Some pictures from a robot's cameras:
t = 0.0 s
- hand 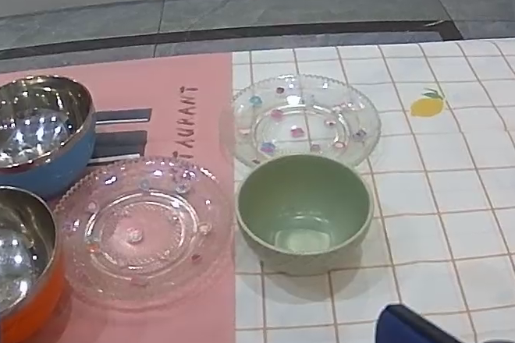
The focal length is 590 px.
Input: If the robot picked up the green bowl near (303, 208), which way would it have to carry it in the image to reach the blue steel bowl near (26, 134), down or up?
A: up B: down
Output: A: up
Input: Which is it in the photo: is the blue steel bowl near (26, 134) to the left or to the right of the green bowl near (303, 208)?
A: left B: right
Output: A: left
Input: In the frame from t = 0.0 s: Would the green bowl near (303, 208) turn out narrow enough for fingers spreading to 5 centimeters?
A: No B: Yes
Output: A: No
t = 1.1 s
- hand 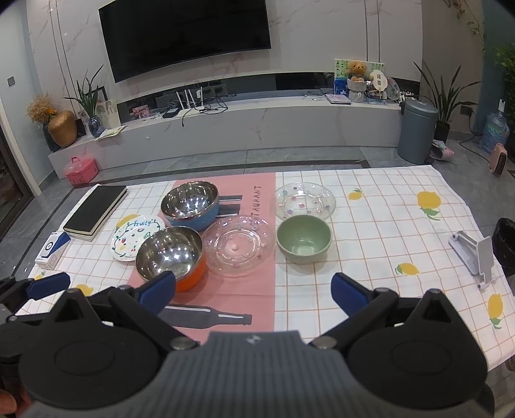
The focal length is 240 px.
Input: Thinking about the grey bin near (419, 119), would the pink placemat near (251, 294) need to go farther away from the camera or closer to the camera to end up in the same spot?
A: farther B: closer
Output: A: farther
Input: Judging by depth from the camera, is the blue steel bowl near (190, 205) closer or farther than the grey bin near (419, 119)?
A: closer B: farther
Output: A: closer
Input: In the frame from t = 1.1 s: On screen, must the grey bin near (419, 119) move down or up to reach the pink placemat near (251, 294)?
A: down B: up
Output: A: down
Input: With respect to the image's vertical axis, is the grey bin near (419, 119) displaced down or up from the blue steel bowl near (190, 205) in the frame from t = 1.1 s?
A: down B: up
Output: B: up
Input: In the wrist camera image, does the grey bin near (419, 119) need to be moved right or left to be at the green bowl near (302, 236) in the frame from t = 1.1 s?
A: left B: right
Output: A: left
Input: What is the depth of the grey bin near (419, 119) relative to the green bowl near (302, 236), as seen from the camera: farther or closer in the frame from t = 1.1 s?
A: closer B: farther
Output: B: farther
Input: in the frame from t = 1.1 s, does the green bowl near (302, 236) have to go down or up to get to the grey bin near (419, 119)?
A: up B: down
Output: A: up
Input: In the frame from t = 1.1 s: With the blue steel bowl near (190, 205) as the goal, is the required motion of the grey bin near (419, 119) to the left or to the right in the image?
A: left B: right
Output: A: left
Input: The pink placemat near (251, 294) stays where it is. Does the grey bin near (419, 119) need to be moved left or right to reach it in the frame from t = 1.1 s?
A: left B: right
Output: A: left
